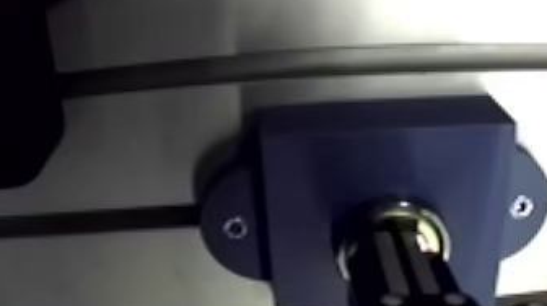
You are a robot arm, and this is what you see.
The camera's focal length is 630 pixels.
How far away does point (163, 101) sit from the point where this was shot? 7.7 inches
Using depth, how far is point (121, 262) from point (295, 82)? 3.6 inches
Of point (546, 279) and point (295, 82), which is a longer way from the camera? point (546, 279)
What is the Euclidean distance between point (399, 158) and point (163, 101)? 2.9 inches
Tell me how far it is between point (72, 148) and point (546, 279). 7.2 inches
